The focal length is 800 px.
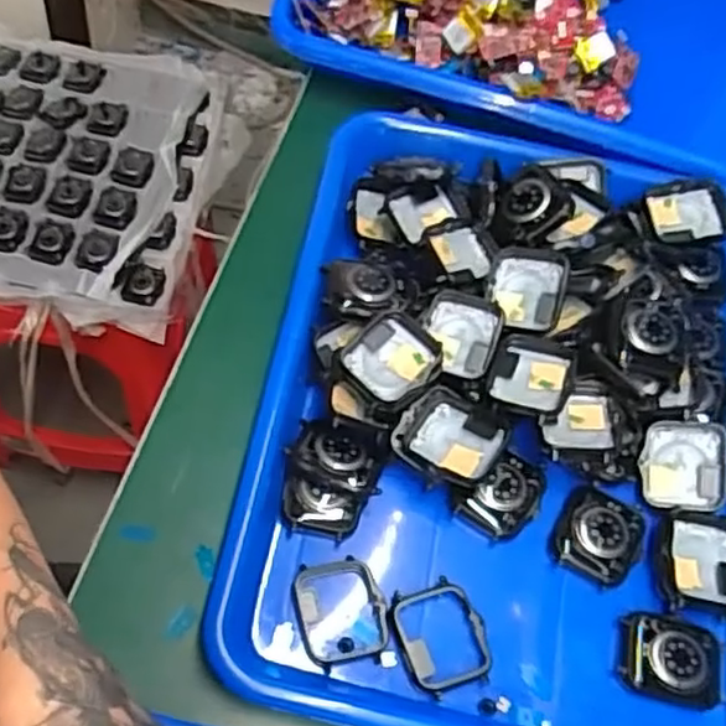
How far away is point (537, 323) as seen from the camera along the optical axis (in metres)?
0.423

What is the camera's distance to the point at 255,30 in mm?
1482

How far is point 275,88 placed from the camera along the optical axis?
150.9 cm

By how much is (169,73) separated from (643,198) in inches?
23.64

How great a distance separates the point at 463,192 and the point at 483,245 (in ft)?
0.121

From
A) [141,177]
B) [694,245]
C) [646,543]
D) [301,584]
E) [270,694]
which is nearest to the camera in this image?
[270,694]

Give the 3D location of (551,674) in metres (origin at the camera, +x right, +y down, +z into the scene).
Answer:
(0.083, 0.141, 0.364)

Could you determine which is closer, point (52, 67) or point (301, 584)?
point (301, 584)

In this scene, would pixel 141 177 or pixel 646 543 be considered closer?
pixel 646 543

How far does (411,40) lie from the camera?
1.717 feet

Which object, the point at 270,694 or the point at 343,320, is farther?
the point at 343,320

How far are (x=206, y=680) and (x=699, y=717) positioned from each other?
0.708ft

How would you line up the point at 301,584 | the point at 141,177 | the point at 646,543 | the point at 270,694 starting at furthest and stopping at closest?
1. the point at 141,177
2. the point at 646,543
3. the point at 301,584
4. the point at 270,694

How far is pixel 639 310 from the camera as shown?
16.72 inches

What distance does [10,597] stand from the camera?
0.250 m

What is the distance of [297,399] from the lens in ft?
1.300

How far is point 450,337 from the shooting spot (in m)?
0.417

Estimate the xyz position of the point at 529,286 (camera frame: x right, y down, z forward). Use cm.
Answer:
(8.1, -3.6, 43.3)

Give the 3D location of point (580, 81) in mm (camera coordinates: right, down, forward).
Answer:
(123, -164, 525)

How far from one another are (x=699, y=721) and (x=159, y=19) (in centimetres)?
147.8

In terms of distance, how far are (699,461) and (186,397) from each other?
253 millimetres

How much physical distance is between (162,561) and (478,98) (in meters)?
0.319

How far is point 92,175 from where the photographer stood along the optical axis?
805 millimetres
